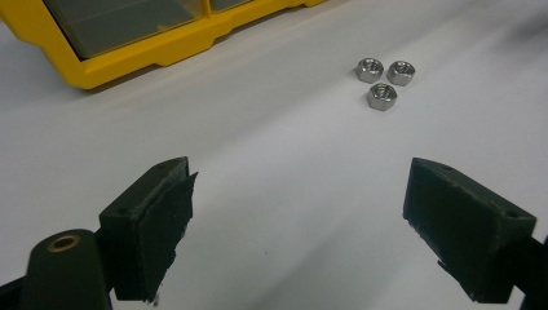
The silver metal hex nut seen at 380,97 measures 0.9 in across.
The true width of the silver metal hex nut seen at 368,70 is 0.9 in.
